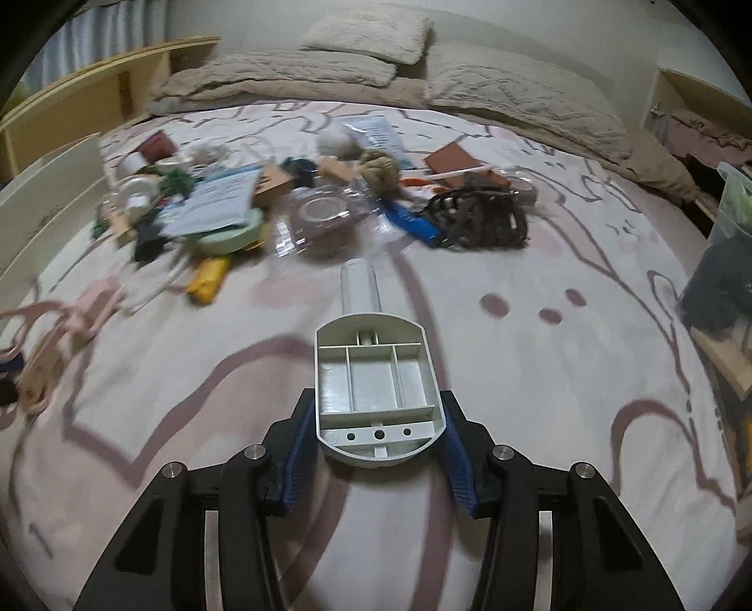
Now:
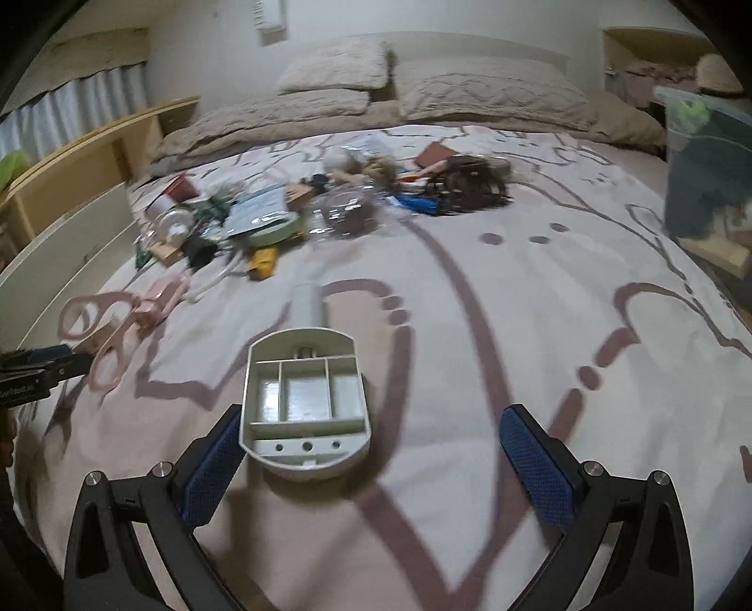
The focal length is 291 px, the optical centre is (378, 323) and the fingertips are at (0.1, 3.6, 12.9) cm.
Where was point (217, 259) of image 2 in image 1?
[164, 256]
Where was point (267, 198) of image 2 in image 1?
[233, 184]
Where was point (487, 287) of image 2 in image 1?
[468, 396]
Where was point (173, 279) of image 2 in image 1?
[108, 284]
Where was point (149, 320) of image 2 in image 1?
[78, 336]
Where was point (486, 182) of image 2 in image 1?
[504, 210]
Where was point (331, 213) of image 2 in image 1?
[299, 226]
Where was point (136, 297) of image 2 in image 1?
[65, 307]
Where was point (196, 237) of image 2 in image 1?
[151, 219]
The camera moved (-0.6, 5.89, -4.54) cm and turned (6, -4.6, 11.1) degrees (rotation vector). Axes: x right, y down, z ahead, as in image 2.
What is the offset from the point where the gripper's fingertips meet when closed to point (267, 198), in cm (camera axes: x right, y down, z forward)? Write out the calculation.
Same point in image 1: (233, 184)
Lens distortion: significant, but it mostly cancels in the depth
With the camera's turn undone = (233, 184) rotated by (-6, 4.6, -11.1) degrees = (247, 250)
Disparity in y = 250 - 198 = 52 px
Pixels from centre = 250 - 323 = -73 px
Depth = (focal length * move down - pixels from centre * move ahead) / disparity = (291 * 5.89 - (-73) * (-4.54)) / 52 = (1713.99 - 331.42) / 52 = 1382.57 / 52 = 26.6 cm
Right of the camera: about -11.5 cm
Down from the camera: about -13.0 cm
Offset = (right, down, depth) - fingertips = (-11.5, -13.0, 26.6) - (0.1, 3.6, 12.9) = (-11.6, -16.6, 13.7) cm
Would the fingertips close on that exact spot? no
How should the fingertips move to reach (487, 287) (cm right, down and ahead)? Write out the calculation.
Same point in image 1: (468, 396)
Lens distortion: small
With the camera's turn undone = (468, 396) rotated by (-6, 4.6, -11.1) degrees = (514, 410)
Disparity in y = 410 - 287 = 123 px
Pixels from centre = 410 - 323 = 87 px
Depth = (focal length * move down - pixels from centre * move ahead) / disparity = (291 * 5.89 - 87 * (-4.54)) / 123 = (1713.99 - (-394.98)) / 123 = 2108.97 / 123 = 17.1 cm
Right of the camera: about 6.8 cm
Down from the camera: about -2.3 cm
Offset = (right, down, depth) - fingertips = (6.8, -2.3, 17.1) - (0.1, 3.6, 12.9) = (6.7, -5.9, 4.2) cm
Would the fingertips close on that exact spot? no
